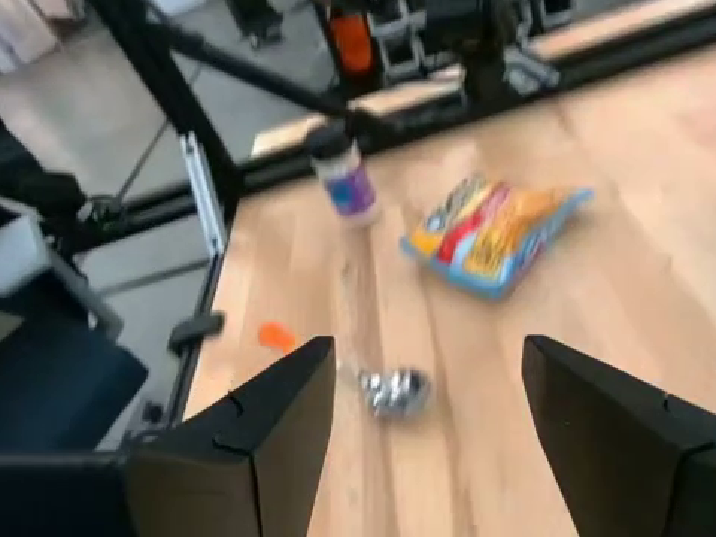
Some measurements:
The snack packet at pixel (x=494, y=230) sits 39 centimetres from the camera.
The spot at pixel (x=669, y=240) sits 38 centimetres from the camera.
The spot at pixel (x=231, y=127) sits 321 centimetres from the camera.
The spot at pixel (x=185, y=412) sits 43 centimetres from the camera.
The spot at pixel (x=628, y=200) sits 42 centimetres from the camera.
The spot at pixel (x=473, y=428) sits 32 centimetres from the camera.
